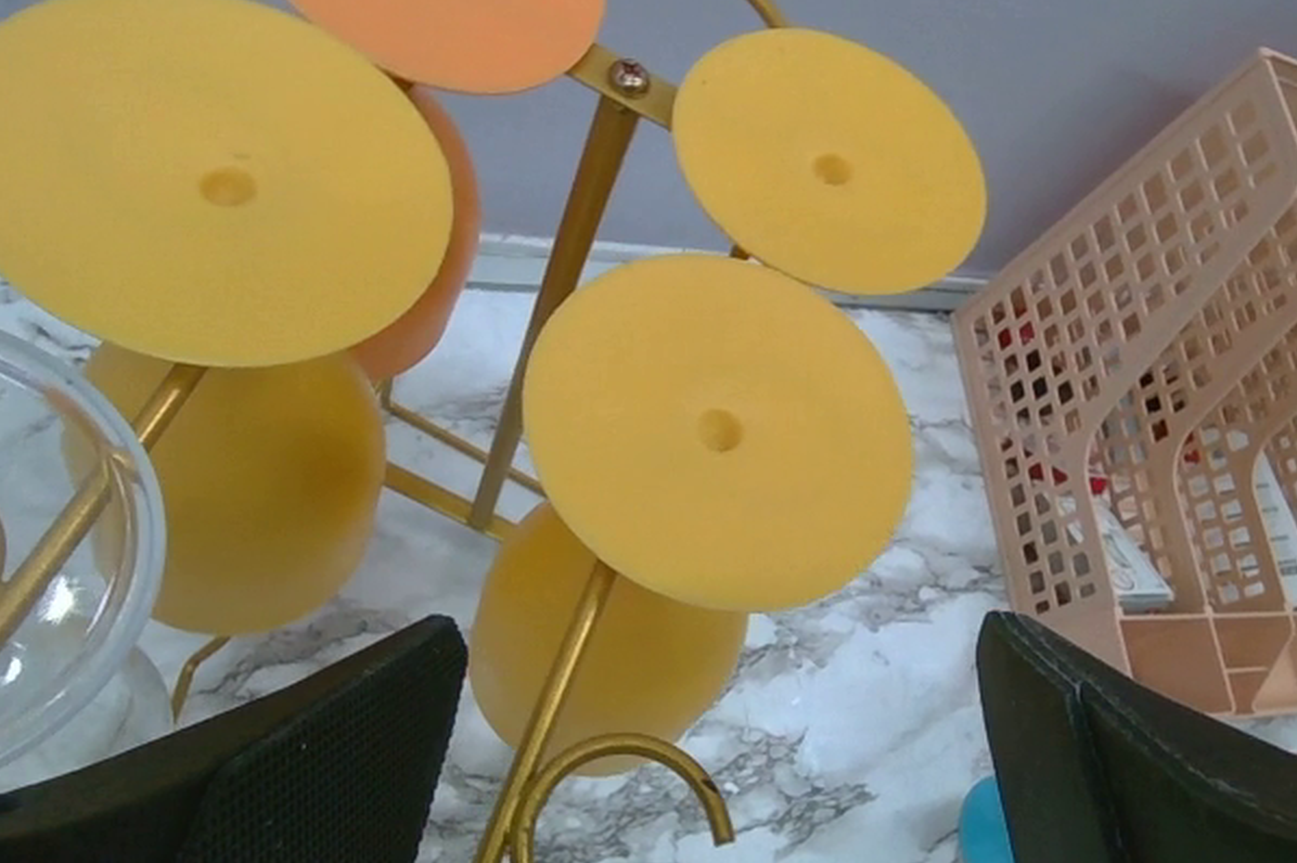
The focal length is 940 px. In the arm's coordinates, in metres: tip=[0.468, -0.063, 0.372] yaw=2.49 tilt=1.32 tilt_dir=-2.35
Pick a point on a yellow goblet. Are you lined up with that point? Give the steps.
Yellow goblet: pixel (662, 653)
Spot straight below the gripper: (688, 652)
Offset right in the image: about 0.027 m (measured parallel to the ground, though from here the point appears left of the landing spot)
Offset up in the image: about 0.026 m
Image right, in the arm's axes = (cos(yaw), sin(yaw)) = (cos(2.49), sin(2.49)) = (-0.795, 0.606)
Image up, in the arm's axes = (-sin(yaw), cos(yaw)) = (-0.606, -0.795)
Move = offset right * image right + offset up * image up = 0.027 * (-0.795, 0.606) + 0.026 * (-0.606, -0.795) = (-0.037, -0.004) m
Target = tip + move = (0.468, -0.063) + (-0.037, -0.004) = (0.431, -0.067) m
Distance to move = sqrt((-0.037)^2 + (-0.004)^2) = 0.037 m
Lined up (within 0.02 m)? 0.037 >= 0.02, so no
